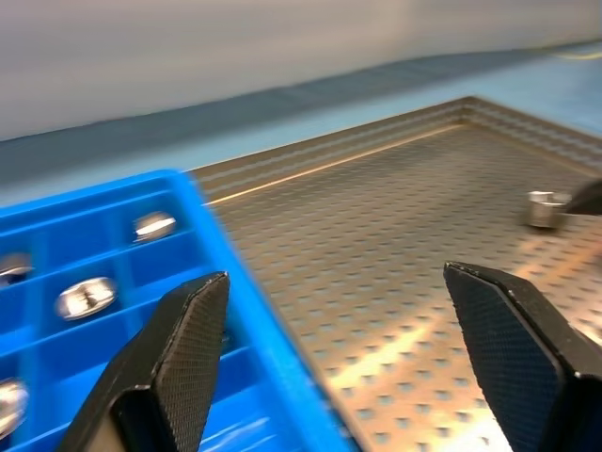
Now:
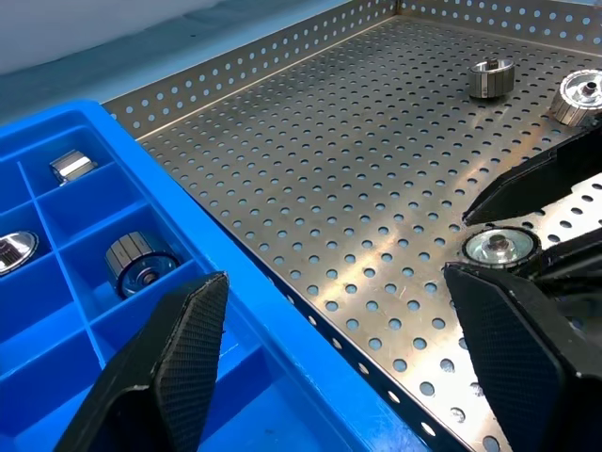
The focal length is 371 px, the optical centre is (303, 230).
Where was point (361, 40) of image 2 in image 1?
[423, 144]
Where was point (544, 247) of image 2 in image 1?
hidden
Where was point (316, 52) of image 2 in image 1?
[381, 150]
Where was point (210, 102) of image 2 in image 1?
[278, 179]
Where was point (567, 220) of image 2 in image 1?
out of view
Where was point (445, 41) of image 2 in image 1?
[504, 159]
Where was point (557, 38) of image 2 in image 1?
out of view
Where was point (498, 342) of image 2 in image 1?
on the gripper
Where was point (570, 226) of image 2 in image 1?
out of view
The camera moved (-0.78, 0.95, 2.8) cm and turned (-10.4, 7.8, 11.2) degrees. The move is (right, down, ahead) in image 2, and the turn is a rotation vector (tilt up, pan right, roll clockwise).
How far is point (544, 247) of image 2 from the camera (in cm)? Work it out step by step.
Same point in image 1: hidden, so can't triangulate
Depth by eye ~ 20.4 cm
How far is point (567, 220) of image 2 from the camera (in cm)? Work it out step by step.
Same point in image 1: out of view, so can't triangulate
Depth by eye ~ 21.4 cm
